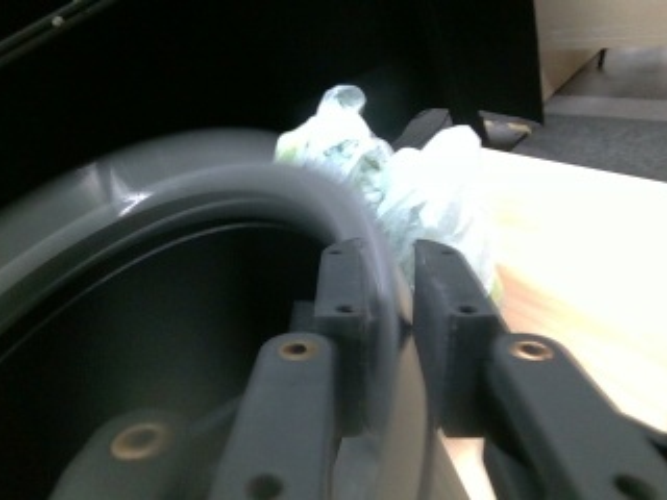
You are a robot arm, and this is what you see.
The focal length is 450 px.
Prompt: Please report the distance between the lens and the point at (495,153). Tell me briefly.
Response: The camera sees the point at (495,153) at a depth of 0.627 meters.

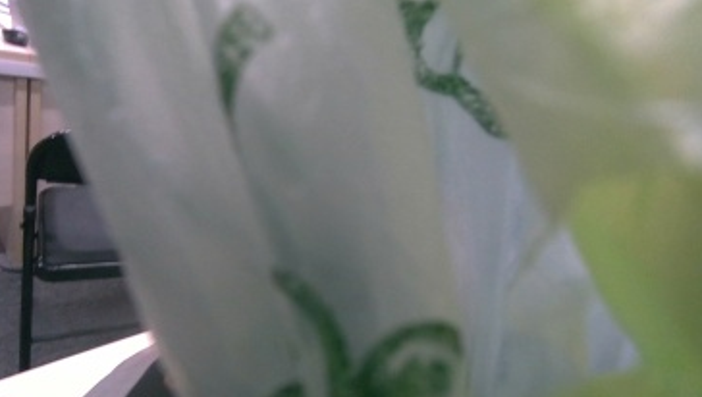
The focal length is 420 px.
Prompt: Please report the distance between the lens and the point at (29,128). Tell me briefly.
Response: The camera sees the point at (29,128) at a depth of 1.223 meters.

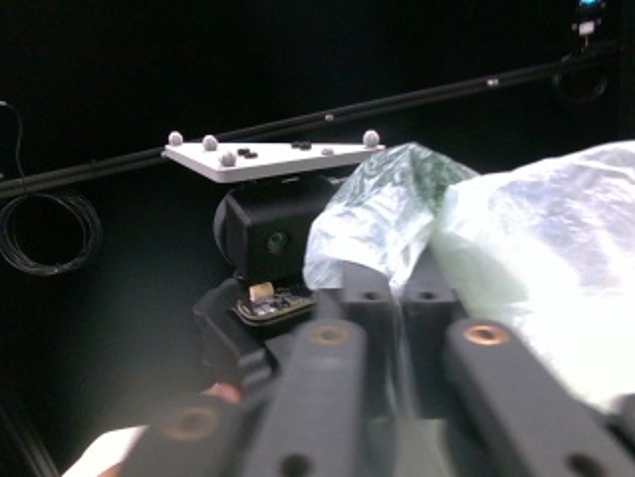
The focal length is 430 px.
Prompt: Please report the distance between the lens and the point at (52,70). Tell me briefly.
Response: The camera sees the point at (52,70) at a depth of 1.093 meters.

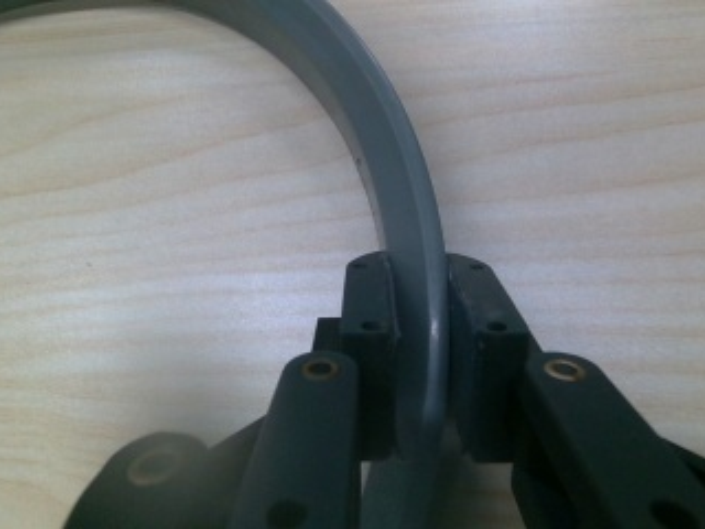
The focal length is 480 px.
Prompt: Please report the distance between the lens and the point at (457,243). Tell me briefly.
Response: The camera sees the point at (457,243) at a depth of 0.119 meters.

